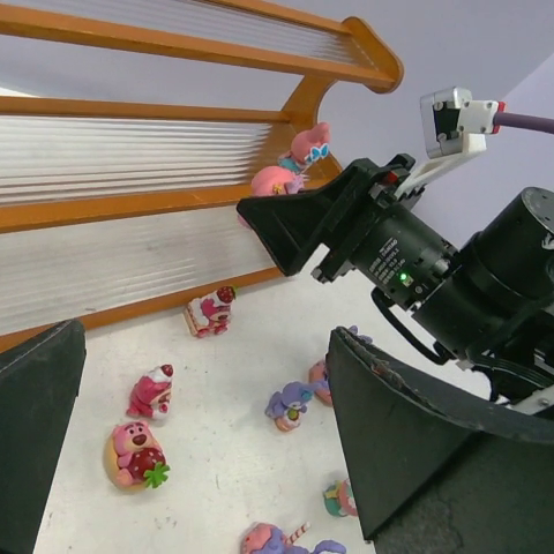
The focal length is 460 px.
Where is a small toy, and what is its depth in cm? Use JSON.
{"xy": [135, 464], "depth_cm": 39.8}
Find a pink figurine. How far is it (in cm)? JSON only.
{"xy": [207, 314], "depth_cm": 53.6}
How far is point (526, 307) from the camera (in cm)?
26.5
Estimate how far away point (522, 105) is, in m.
0.862
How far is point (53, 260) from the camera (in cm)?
52.1
